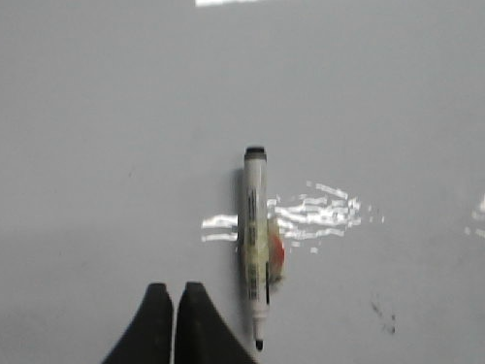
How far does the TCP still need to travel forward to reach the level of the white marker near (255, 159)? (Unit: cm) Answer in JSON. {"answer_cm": 20.4}
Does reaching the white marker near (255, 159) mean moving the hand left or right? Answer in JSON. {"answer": "right"}
